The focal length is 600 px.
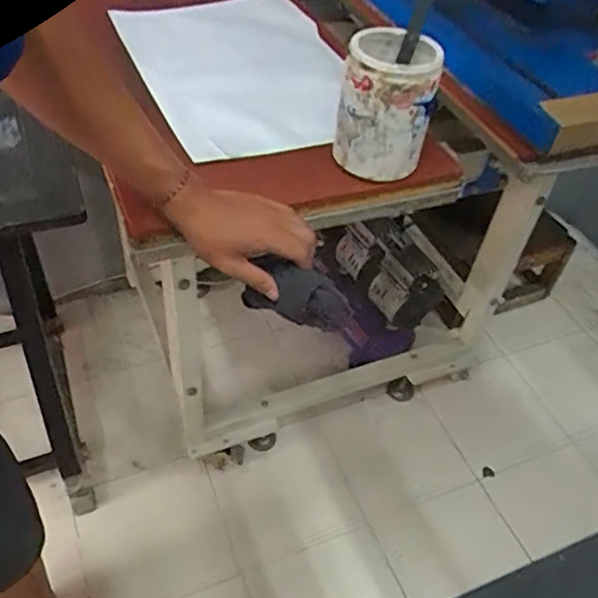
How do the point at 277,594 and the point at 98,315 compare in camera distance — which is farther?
the point at 98,315

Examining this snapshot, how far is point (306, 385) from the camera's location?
5.941 feet

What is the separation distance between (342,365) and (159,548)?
2.382 ft

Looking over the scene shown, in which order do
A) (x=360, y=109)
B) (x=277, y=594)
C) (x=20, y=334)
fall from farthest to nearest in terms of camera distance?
(x=277, y=594) → (x=20, y=334) → (x=360, y=109)

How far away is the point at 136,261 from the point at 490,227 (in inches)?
35.98

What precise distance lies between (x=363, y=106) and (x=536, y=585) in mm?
482

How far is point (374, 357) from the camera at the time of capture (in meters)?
1.767

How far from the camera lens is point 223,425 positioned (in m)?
1.426

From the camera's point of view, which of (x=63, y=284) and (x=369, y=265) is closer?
(x=369, y=265)

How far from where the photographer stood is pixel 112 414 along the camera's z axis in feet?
5.380

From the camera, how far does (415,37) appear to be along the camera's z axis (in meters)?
0.671

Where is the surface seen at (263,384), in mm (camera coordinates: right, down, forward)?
(-108, 263, 1855)

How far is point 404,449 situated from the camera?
169.9cm

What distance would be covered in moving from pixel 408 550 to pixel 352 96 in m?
1.080

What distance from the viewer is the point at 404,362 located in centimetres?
170.9

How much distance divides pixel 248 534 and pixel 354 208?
3.154 ft

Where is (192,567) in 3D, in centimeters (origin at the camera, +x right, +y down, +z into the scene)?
(-24.0, 60.3, 135.8)

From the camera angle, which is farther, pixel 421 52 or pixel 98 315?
pixel 98 315

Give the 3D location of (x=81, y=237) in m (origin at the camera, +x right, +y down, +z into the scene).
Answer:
(-0.668, -0.188, 1.852)

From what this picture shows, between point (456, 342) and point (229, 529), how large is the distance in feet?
2.728

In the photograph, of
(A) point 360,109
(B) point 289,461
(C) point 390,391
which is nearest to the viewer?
(A) point 360,109

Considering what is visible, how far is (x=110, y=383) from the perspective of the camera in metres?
1.722

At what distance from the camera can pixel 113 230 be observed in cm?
183.8
